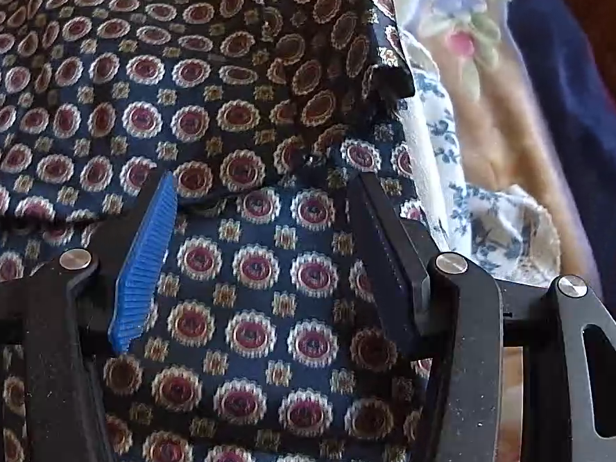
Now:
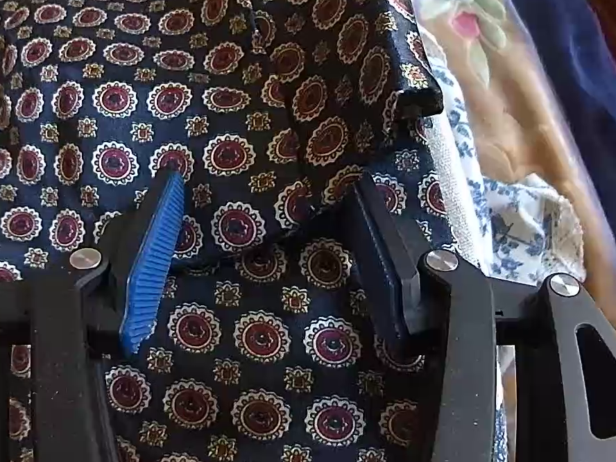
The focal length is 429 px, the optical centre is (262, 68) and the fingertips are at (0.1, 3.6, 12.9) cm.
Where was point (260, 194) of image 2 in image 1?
[263, 145]
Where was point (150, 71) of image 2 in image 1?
[176, 50]
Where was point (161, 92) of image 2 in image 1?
[185, 66]
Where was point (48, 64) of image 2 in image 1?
[87, 38]
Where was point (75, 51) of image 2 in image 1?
[112, 30]
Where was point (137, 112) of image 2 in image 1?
[164, 80]
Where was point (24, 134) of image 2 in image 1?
[63, 96]
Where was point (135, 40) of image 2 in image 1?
[163, 25]
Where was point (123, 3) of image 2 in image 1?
out of view
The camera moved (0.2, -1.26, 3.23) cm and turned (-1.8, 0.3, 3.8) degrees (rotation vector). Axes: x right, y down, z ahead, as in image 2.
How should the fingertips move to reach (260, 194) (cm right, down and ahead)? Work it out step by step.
Same point in image 1: (263, 145)
Lens distortion: small
Without the rotation = (263, 145) rotated by (1.8, -0.3, -3.8) degrees = (265, 131)
Parallax in y = 131 − 194 = -63 px
Pixels from centre = 131 − 68 = 63 px
Depth = (focal length × move down − pixels from centre × move ahead) ÷ parallax = (429 × (-1.26) − 63 × 3.23) ÷ (-63) = (-540.54 − 203.49) ÷ (-63) = -744.03 ÷ (-63) = 11.8 cm
Right of the camera = (x − centre x) × depth ÷ focal length = (260 − 262) × 11.8 ÷ 429 = -0.1 cm
Down from the camera = (y − centre y) × depth ÷ focal length = (194 − 68) × 11.8 ÷ 429 = 3.5 cm
Offset = (right, down, depth) − fingertips = (-0.1, 3.5, 11.8) − (0.1, 3.6, 12.9) = (-0.2, -0.1, -1.1) cm
Between the fingers? yes
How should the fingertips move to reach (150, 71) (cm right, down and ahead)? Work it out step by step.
Same point in image 1: (176, 50)
Lens distortion: small
Without the rotation = (176, 50) rotated by (1.8, -0.3, -3.8) degrees = (172, 42)
Parallax in y = 42 − 71 = -29 px
Pixels from centre = 42 − 68 = -26 px
Depth = (focal length × move down − pixels from centre × move ahead) ÷ parallax = (429 × (-1.26) − (-26) × 3.23) ÷ (-29) = (-540.54 − (-83.98)) ÷ (-29) = -456.56 ÷ (-29) = 15.7 cm
Right of the camera = (x − centre x) × depth ÷ focal length = (150 − 262) × 15.7 ÷ 429 = -4.1 cm
Down from the camera = (y − centre y) × depth ÷ focal length = (71 − 68) × 15.7 ÷ 429 = 0.1 cm
Offset = (right, down, depth) − fingertips = (-4.1, 0.1, 15.7) − (0.1, 3.6, 12.9) = (-4.2, -3.5, 2.8) cm
Between the fingers? no
